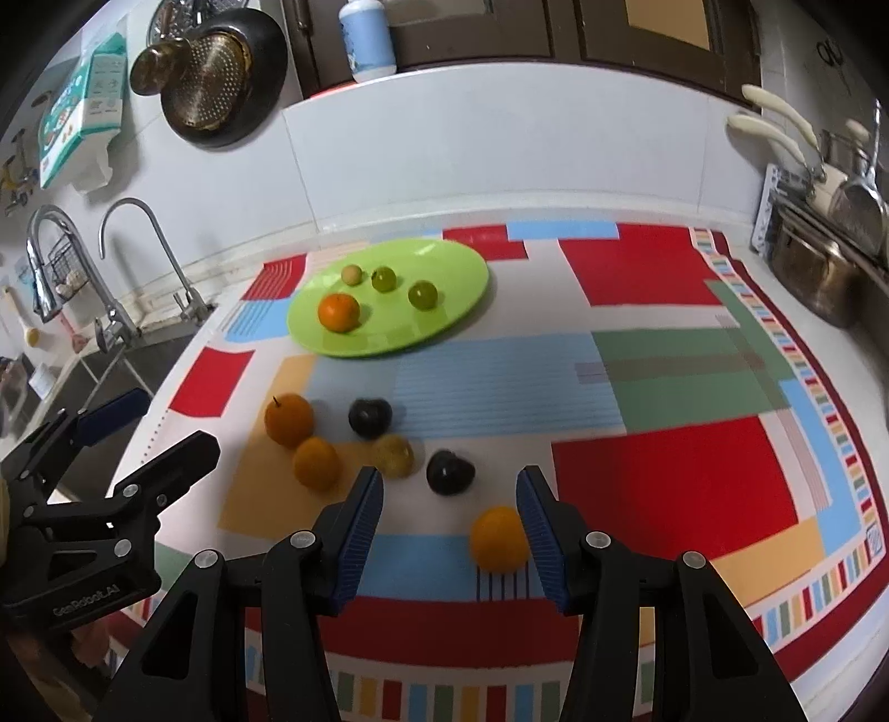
Q1. Does the dark fruit at pixel <368, 415> surpass 5 cm in width?
A1. no

Q2. I'd like to know which is nearer the camera: the orange at pixel <498, 545> or the dark fruit at pixel <368, 415>.
A2. the orange

Q3. What's the depth of the green fruit at pixel <424, 294> in this frame? I need it in cm.
A3. about 31 cm

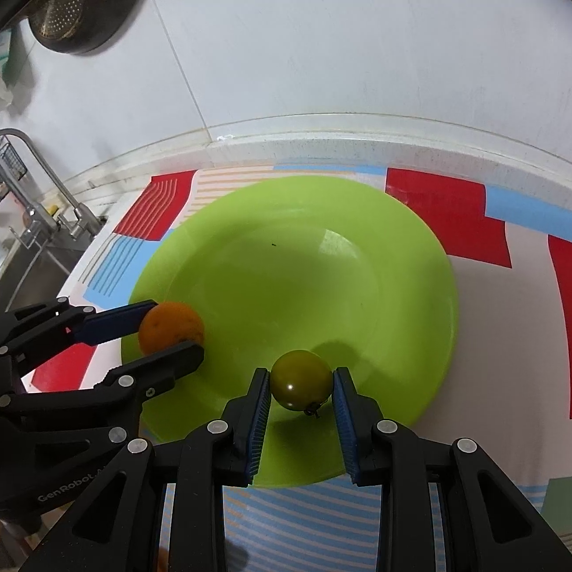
Q4. Does the green fruit surpass 5 cm in width?
A4. no

Q5. I'd like to know which is nearer the camera: the green fruit or the green plate.
A5. the green fruit

